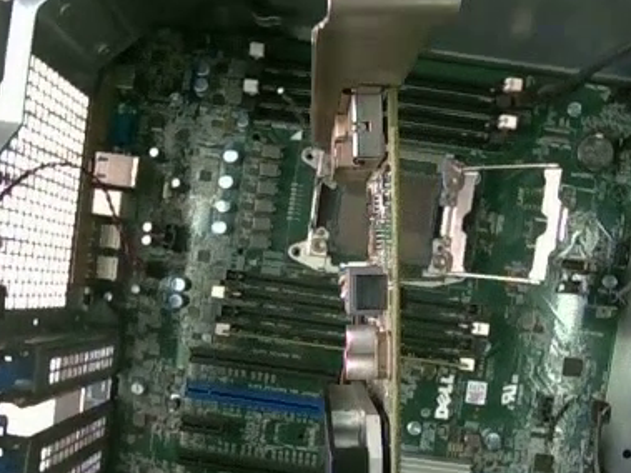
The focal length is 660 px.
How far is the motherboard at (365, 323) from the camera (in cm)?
38.8
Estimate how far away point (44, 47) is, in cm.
28.3
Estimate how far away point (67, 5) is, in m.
0.268
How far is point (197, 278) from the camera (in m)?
0.387
